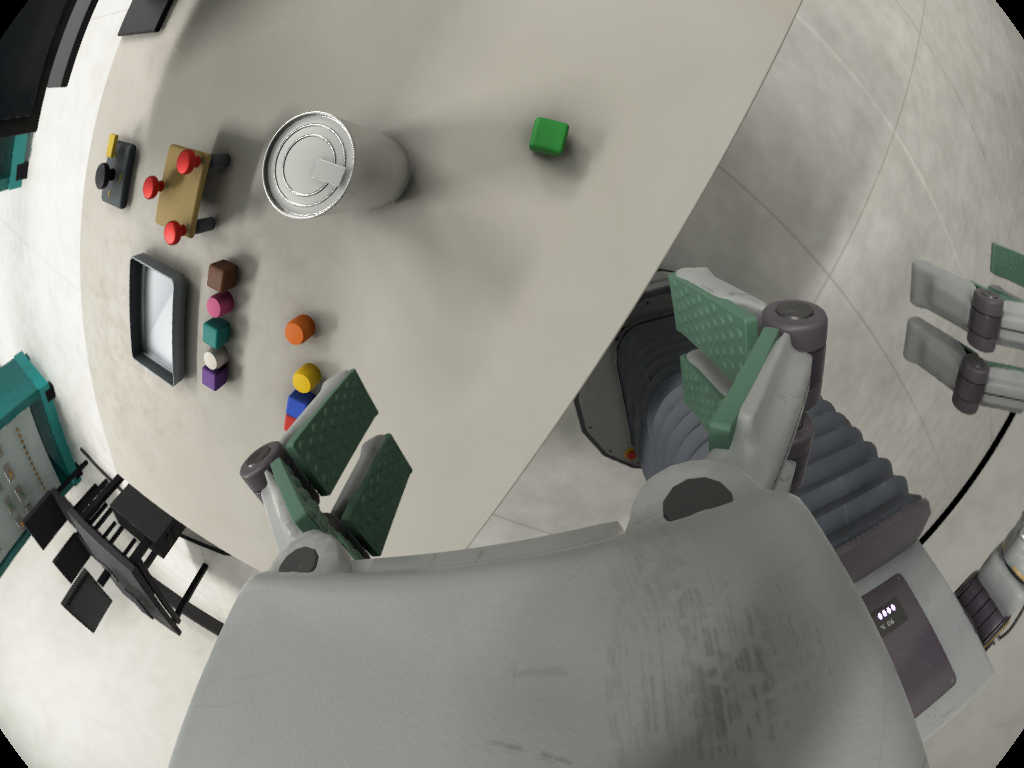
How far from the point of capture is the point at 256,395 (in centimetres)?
43.3

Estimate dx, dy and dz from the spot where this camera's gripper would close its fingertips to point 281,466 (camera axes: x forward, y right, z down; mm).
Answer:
(-51, -61, 20)

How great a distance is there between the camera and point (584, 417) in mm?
1016

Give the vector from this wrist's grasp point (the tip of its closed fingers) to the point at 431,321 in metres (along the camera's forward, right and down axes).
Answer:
(0.252, -0.089, -0.066)

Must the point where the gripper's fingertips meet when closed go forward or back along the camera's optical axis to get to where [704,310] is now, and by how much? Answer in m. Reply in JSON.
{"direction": "back", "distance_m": 0.041}

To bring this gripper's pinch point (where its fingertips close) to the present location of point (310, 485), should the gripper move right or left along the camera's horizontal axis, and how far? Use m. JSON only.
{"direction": "left", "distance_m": 0.063}

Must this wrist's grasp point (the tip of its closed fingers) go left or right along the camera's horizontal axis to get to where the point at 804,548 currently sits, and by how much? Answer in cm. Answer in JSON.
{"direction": "right", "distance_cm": 2.3}

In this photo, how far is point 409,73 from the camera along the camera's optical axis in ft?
0.848

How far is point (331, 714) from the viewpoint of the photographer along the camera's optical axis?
2.3 centimetres

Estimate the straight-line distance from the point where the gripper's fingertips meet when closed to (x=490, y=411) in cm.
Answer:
30.6

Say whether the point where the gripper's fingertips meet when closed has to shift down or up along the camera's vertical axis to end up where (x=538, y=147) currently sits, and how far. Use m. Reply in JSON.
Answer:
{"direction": "up", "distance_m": 0.202}

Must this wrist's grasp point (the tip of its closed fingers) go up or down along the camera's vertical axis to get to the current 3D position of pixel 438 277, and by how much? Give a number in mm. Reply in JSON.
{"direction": "up", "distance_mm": 107}

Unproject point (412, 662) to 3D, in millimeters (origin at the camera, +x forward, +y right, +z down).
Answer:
(28, -10, 27)

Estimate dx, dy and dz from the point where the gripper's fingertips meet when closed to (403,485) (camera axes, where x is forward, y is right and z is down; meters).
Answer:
(0.009, -0.047, 0.039)

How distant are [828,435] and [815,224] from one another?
3.519ft

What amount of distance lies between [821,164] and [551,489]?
5.463ft

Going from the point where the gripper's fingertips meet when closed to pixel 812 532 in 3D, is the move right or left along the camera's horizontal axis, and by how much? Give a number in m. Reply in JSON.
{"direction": "right", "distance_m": 0.025}

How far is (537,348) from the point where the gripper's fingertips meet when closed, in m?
0.268

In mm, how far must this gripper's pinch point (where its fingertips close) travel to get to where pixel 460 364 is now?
283

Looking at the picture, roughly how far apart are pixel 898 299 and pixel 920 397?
0.836 metres
